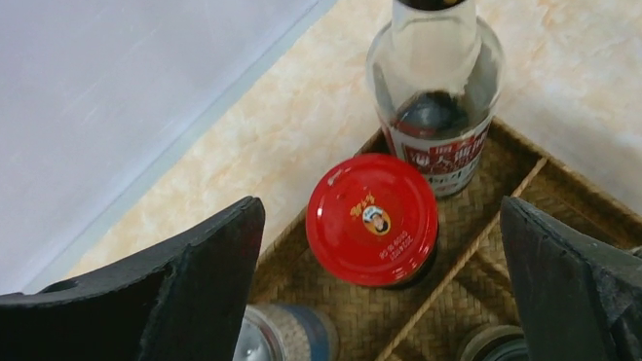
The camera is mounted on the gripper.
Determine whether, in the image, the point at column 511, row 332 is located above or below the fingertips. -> In the image, the point at column 511, row 332 is below the fingertips.
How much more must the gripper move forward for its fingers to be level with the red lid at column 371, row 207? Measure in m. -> 0.03 meters more.
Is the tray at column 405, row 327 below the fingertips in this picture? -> Yes.
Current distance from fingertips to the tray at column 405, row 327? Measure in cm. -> I'd put it at 14 centimeters.
